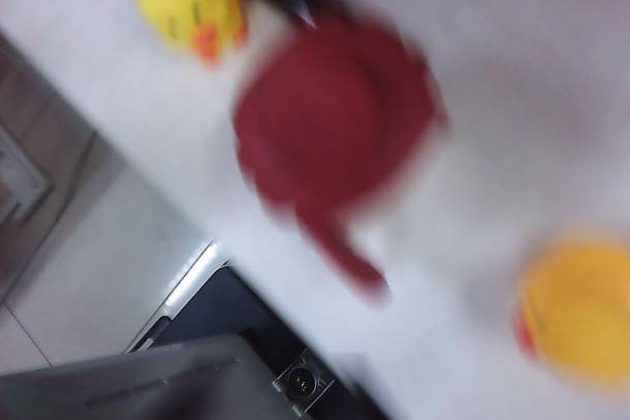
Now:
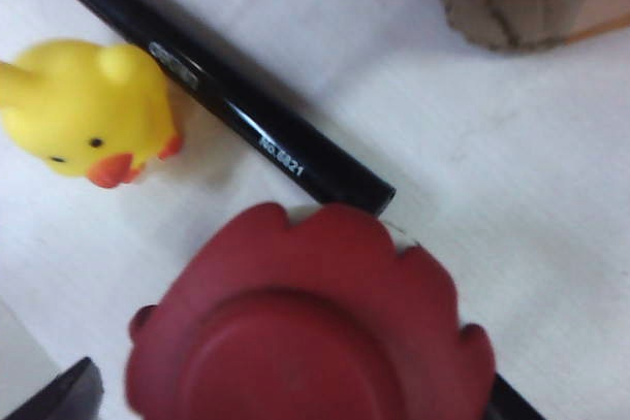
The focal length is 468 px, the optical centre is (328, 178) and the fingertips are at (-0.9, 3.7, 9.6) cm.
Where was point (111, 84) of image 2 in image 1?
out of view
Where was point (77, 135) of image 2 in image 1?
[186, 7]
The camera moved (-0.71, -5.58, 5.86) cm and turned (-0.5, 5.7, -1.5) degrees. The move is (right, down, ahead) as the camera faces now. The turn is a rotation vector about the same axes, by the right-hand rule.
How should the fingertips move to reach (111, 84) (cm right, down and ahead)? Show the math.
Match in image 1: out of view, so can't triangulate
Depth by eye ≈ 12.1 cm
Right of the camera = (x - centre x) * depth / focal length = (111 - 328) * 12.1 / 468 = -5.6 cm
Down from the camera = (y - centre y) * depth / focal length = (84 - 178) * 12.1 / 468 = -2.4 cm
Offset = (right, down, depth) - fingertips = (-5.6, -2.4, 12.1) - (-0.9, 3.7, 9.6) = (-4.7, -6.1, 2.5) cm
Would the fingertips close on that exact spot? no
